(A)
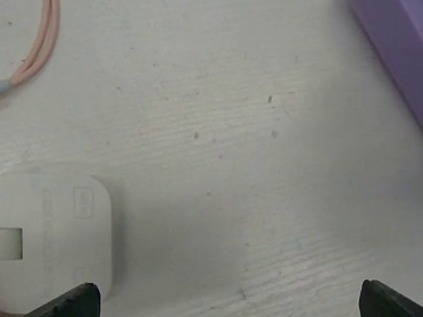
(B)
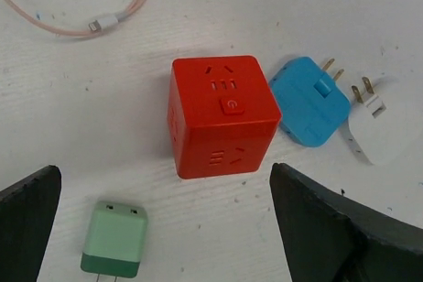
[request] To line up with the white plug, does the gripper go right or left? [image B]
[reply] right
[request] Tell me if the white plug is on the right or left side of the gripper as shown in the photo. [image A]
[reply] left
